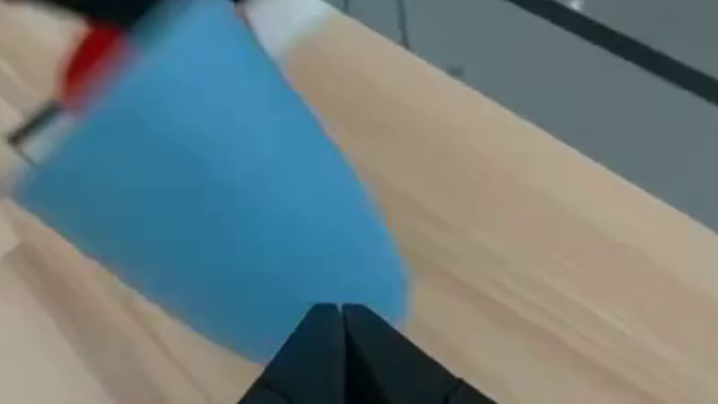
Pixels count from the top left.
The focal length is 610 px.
Q: Depth estimate for the surface at 110,168, please. Report lengths in mm.
A: 134
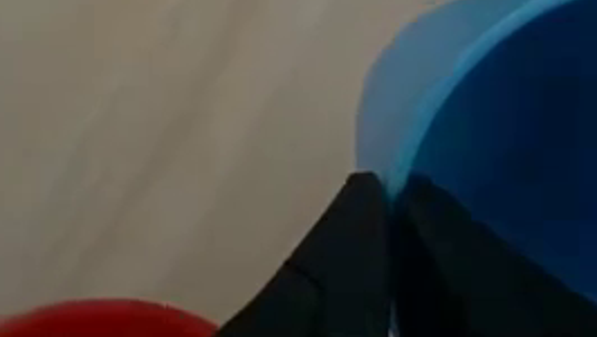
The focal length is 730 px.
Q: Depth estimate for the surface at 77,43, please. Report lengths in mm.
A: 256
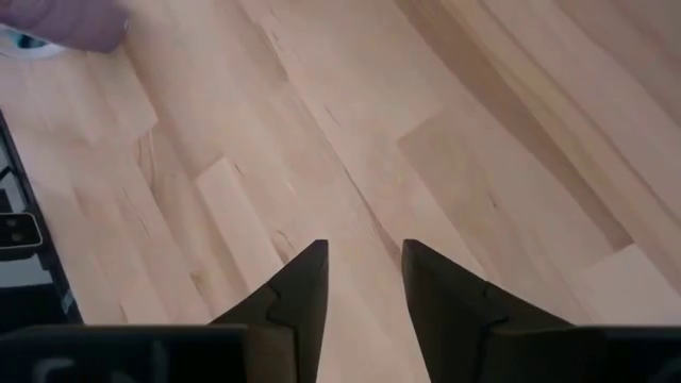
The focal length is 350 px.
Q: Depth estimate for the surface at 172,256, please. Report lengths in mm.
A: 341
